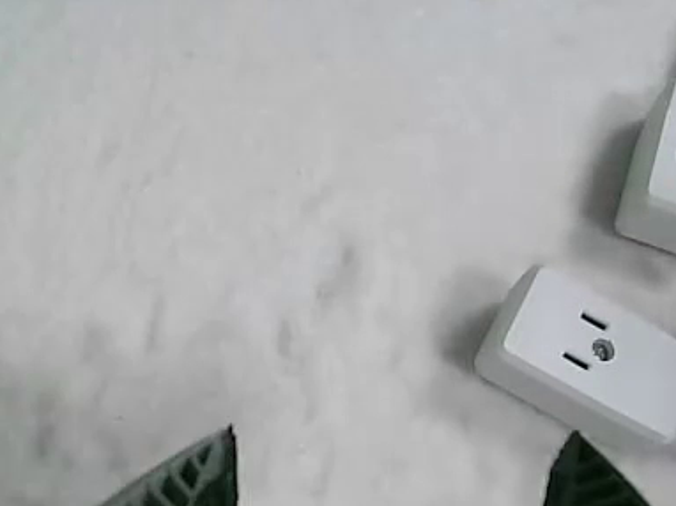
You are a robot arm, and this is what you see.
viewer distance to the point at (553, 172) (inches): 9.9
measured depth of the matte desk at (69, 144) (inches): 9.5
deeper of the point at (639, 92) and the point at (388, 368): point at (639, 92)
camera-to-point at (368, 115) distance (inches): 10.0
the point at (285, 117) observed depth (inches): 9.9
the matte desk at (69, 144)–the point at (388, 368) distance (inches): 4.6
